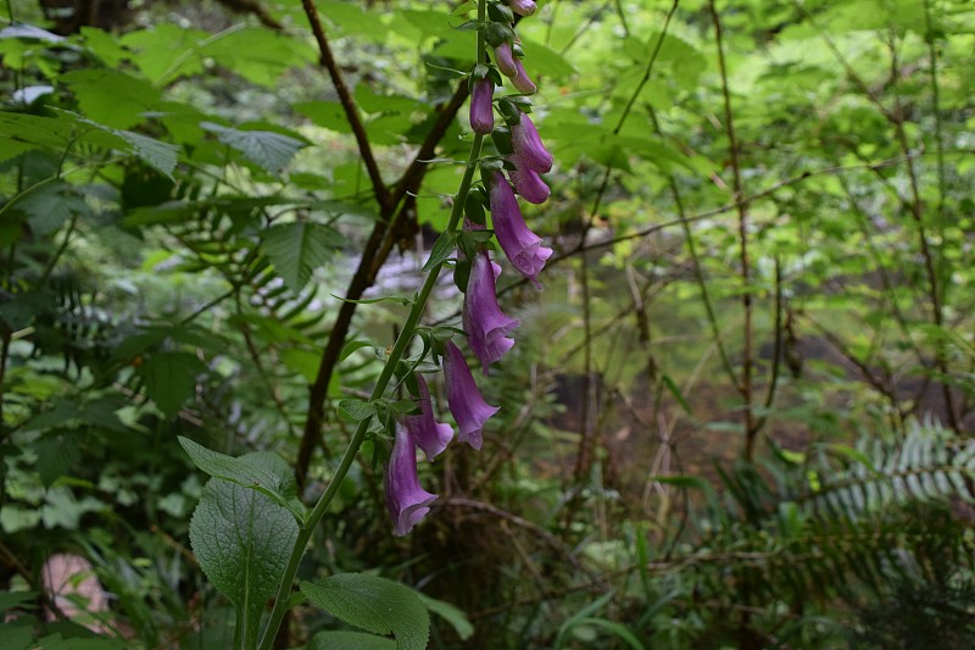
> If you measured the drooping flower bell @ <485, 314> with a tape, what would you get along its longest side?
roughly 4.9 centimetres
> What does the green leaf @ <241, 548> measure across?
roughly 4.4 centimetres
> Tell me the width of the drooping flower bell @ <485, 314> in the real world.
roughly 2.2 centimetres
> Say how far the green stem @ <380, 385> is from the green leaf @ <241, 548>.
roughly 10.2 centimetres
